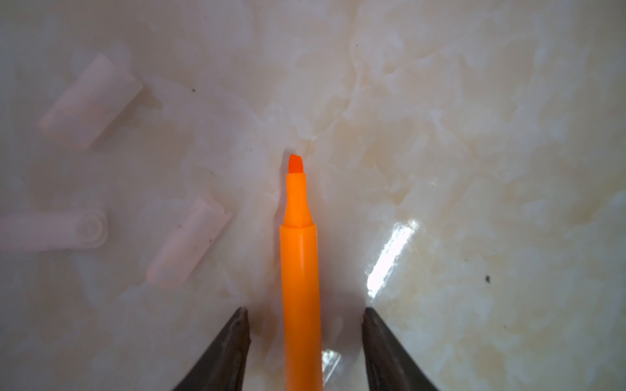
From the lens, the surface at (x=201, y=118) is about 94 mm away.
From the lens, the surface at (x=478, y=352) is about 100 mm away.
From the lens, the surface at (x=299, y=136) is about 95 mm away.
